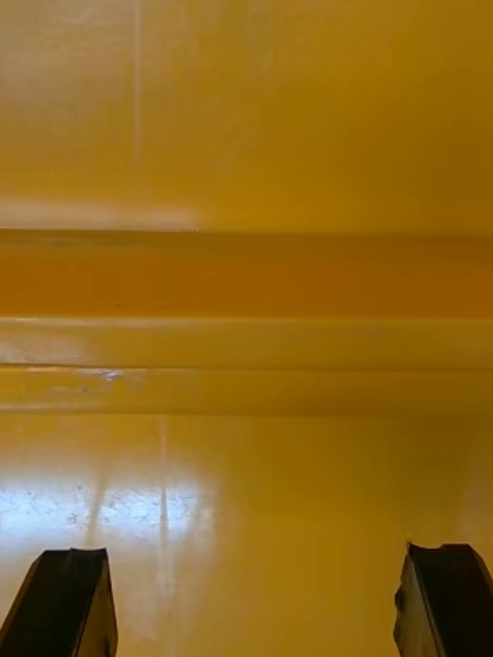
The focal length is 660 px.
What's the z-distance of the surface at (258, 309) from the camera (centimetres)? Tell me briefly.
Answer: Around 18.0 cm.
From the viewpoint of this shot, is the surface at (82, 464) under 50 cm away?
Answer: Yes
How far does the surface at (293, 292) lie from the point of view of this shot (centimetres)? Answer in a sentence.
Answer: I'd estimate 19.1 cm.
The surface at (258, 309) to the surface at (293, 292), how far (centimetres)? Tell me briefly.
Answer: Best guess: 1.6 cm.
If you measured from the camera, would the surface at (202, 302) or the surface at (220, 212) be closer? Tell me briefly.
Answer: The surface at (202, 302), by the look of it.
